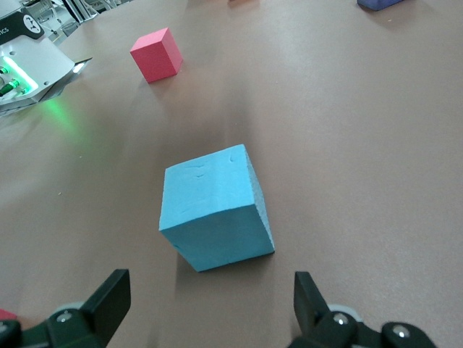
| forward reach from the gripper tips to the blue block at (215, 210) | 0.009 metres |
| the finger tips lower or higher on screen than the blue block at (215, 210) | lower |
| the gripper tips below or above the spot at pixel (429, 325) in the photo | above |
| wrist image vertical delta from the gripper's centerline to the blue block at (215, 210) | 0.038 metres up |
